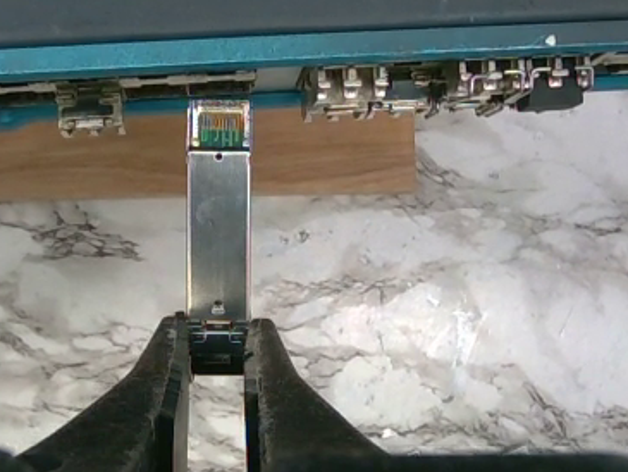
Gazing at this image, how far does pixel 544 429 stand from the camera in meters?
0.438

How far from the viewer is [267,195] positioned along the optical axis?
1.400 ft

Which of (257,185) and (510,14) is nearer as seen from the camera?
(510,14)

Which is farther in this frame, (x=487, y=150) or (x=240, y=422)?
(x=487, y=150)

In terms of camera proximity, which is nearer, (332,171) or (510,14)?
(510,14)

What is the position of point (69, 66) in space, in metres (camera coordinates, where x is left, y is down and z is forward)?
(0.044, -0.031, 0.118)

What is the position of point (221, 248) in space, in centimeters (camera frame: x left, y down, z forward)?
(2.1, 0.3, 15.0)

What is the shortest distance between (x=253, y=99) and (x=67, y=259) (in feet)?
0.963

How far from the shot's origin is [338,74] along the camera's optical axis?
139 millimetres

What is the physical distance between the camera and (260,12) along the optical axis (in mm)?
123

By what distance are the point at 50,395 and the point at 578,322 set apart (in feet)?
1.112

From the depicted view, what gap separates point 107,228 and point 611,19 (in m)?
0.344

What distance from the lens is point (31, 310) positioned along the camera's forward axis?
0.409 m

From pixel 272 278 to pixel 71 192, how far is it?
0.450 ft

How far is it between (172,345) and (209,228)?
0.035 m

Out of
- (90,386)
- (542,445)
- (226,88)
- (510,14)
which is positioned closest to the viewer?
(510,14)

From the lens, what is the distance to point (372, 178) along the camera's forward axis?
43.0 cm

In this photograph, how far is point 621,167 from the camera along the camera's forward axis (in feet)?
1.513

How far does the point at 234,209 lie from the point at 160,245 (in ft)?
0.927

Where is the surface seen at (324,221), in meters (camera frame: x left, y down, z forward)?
(-0.006, -0.009, 0.435)

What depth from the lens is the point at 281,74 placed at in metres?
0.147

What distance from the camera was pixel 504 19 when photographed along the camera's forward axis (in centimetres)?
13.0

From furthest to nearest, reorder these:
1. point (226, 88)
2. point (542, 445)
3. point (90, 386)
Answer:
point (542, 445) → point (90, 386) → point (226, 88)
